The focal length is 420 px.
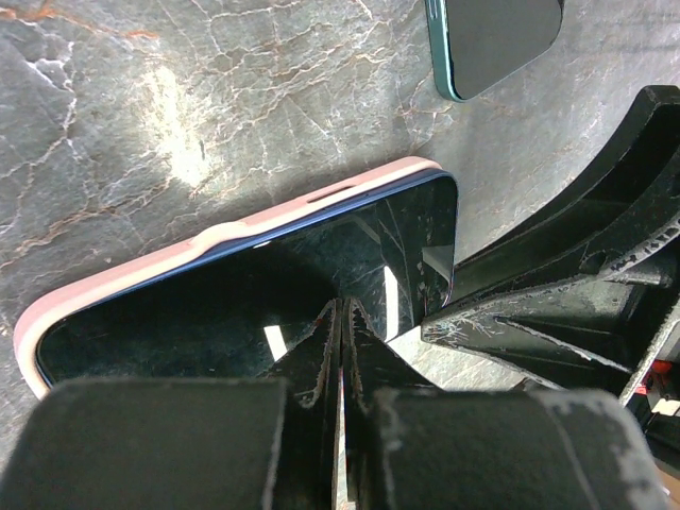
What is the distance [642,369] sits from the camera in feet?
0.46

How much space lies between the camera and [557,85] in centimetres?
21.1

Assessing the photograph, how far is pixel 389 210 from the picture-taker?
5.81 inches

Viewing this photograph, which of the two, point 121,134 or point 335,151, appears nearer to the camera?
point 121,134

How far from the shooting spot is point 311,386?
7.6 cm

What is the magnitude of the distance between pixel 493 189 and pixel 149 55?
168 mm

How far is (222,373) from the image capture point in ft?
0.44

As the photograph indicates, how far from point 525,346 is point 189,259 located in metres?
0.13

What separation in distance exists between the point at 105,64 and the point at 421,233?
4.47 inches

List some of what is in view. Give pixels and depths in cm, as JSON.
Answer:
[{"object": "pink phone case", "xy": [159, 266], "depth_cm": 11.3}]

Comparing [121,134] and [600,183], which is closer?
[121,134]

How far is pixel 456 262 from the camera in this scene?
22.0 cm

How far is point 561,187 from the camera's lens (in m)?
0.26

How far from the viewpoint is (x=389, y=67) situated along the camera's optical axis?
0.14 metres

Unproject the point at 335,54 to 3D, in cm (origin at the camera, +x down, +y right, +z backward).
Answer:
(-6.3, -0.3, -12.9)

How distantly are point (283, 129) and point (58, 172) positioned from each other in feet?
0.20

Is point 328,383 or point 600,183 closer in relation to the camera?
point 328,383

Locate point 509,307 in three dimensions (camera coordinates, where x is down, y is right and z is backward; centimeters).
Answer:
(1.9, 6.3, -15.9)
